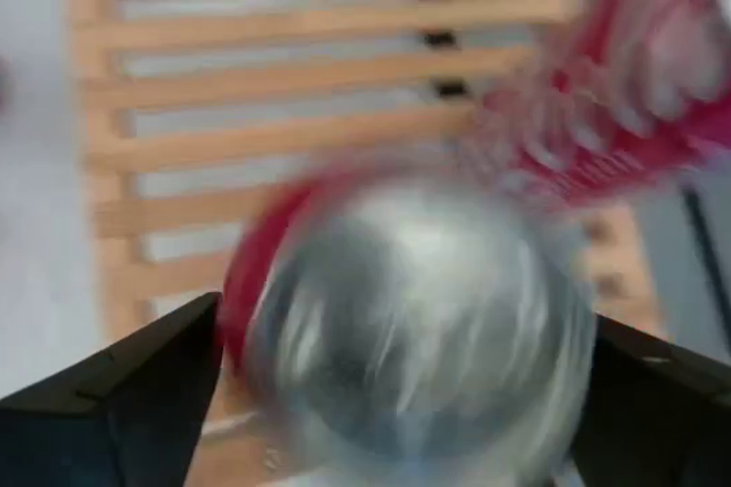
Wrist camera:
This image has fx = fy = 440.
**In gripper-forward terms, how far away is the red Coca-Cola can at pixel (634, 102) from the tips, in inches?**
Roughly 0.8 in.

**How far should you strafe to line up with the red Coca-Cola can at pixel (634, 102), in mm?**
67 mm right to line up with the red Coca-Cola can at pixel (634, 102).

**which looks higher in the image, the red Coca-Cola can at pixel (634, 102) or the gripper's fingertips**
In the image, the red Coca-Cola can at pixel (634, 102) appears higher than the gripper's fingertips.

